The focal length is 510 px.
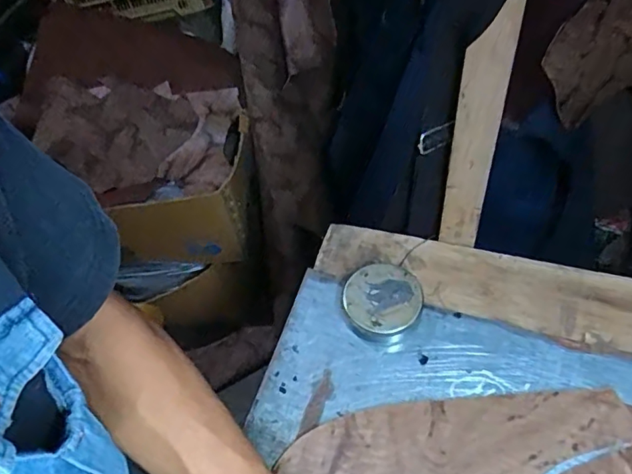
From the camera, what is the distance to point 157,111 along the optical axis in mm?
1441

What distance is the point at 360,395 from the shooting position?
0.462 m

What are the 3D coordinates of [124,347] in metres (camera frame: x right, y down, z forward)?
(-0.128, 0.073, 0.342)

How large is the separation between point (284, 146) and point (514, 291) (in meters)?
0.919

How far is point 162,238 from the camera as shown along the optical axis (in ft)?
4.407

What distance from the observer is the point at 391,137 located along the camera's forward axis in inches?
53.32

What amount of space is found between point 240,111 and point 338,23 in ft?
1.120

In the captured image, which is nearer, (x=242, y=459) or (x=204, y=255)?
(x=242, y=459)

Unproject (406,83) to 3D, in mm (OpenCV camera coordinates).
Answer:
(226, -383, 1272)

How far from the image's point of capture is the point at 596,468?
1.345ft

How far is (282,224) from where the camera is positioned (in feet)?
4.621

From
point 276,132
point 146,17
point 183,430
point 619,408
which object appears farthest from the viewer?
point 146,17

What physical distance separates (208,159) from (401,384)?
107.8cm

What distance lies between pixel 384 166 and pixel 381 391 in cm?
97.9

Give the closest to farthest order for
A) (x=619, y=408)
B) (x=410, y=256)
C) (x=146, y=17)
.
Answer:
1. (x=619, y=408)
2. (x=410, y=256)
3. (x=146, y=17)

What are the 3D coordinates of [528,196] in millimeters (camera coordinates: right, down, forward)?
(533, -103, 1287)

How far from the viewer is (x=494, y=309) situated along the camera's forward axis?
0.507m

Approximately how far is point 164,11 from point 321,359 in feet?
4.577

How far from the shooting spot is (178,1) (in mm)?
1496

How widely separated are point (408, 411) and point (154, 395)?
0.218m

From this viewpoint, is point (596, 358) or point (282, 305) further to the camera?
point (282, 305)

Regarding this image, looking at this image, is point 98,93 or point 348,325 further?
point 98,93

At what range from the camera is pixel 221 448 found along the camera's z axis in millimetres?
353
